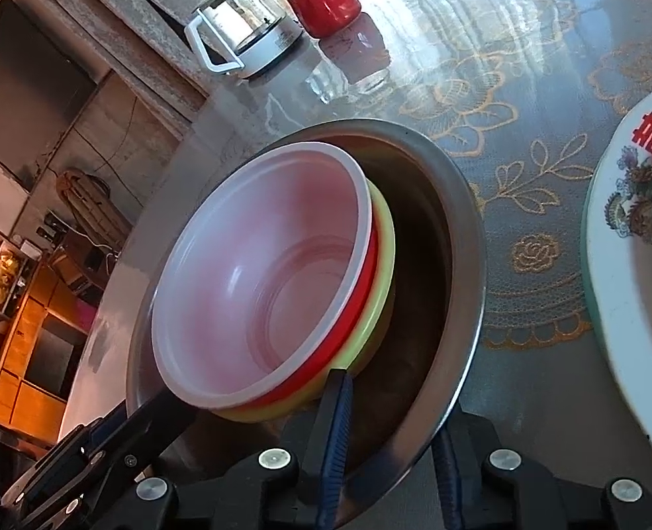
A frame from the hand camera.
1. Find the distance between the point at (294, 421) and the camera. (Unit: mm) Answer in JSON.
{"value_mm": 97}
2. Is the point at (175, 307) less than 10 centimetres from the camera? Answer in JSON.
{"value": false}
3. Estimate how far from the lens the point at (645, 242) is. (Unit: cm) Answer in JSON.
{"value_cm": 9.8}
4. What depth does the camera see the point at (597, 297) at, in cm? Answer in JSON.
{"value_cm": 9.6}
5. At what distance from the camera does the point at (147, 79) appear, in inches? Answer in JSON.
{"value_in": 44.1}
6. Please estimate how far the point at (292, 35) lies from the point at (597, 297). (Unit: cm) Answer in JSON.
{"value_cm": 64.8}
